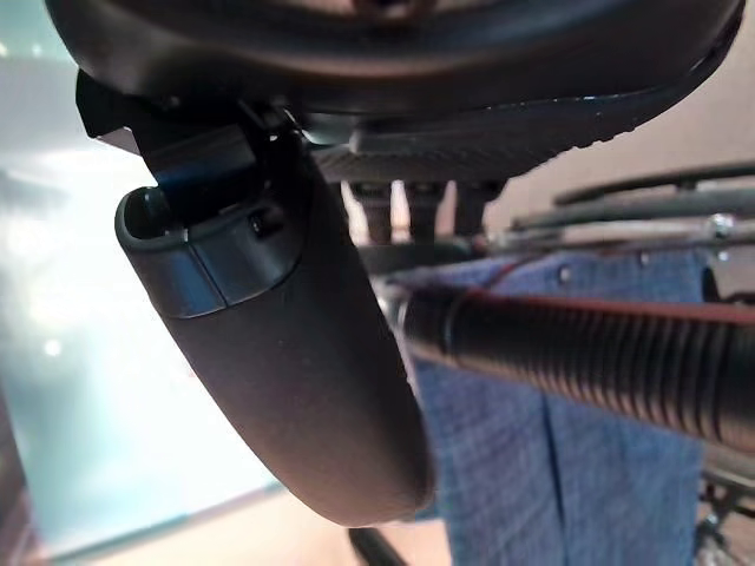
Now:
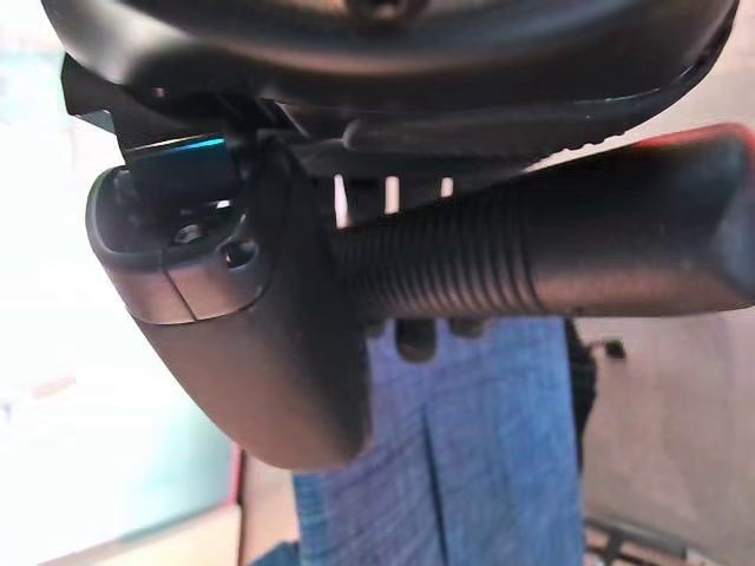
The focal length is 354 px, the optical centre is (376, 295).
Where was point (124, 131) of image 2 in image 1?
on the gripper
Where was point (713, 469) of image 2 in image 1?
out of view
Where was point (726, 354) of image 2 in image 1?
out of view
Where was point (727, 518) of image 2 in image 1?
out of view
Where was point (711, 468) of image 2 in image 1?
out of view
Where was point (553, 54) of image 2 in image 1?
on the gripper
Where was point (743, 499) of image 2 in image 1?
out of view
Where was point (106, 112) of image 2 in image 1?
on the gripper
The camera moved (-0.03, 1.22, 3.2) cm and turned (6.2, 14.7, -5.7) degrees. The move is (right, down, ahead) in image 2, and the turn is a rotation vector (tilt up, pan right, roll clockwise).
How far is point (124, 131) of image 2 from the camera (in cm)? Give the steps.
Same point in image 1: it moves with the camera, so can't triangulate
Depth ≈ 5.3 cm
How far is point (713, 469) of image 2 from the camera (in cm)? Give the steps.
Same point in image 1: out of view, so can't triangulate
Depth ≈ 61.0 cm
